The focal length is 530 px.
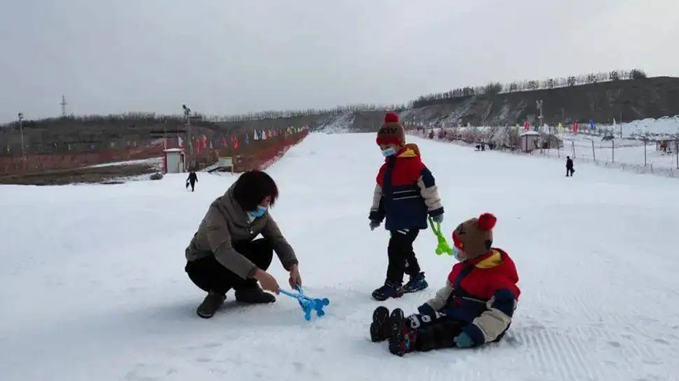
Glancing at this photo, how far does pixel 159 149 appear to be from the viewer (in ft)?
193

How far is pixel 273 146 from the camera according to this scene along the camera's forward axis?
4484cm

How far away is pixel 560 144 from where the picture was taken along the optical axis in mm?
51434

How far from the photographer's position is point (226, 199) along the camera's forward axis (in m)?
3.81

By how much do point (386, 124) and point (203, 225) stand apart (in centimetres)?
185

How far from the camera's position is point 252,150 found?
1631 inches

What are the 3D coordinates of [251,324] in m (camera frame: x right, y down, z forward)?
(-0.62, 0.94, 3.75)

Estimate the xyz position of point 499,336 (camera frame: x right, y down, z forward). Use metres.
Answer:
(1.01, 0.93, 3.41)

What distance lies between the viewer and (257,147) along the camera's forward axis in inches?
1794

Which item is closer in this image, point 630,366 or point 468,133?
point 630,366

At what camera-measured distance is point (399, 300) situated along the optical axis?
4.48 metres

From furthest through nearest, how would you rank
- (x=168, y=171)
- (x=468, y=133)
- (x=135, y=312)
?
(x=468, y=133) > (x=168, y=171) > (x=135, y=312)

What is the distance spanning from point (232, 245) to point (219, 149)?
4000 cm

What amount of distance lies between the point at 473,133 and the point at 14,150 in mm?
56905

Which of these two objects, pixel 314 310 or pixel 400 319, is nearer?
pixel 400 319

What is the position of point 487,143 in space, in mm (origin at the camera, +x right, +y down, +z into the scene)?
(14264, -4564, 51573)

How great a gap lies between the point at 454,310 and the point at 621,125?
83777 millimetres

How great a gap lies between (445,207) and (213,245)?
1033 centimetres

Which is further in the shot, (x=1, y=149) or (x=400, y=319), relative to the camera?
(x=1, y=149)

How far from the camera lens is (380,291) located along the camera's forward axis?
4496mm

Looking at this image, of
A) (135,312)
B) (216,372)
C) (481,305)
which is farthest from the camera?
(135,312)

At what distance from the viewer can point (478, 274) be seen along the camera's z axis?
3.50 meters

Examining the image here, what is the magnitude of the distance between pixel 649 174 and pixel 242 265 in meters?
27.6
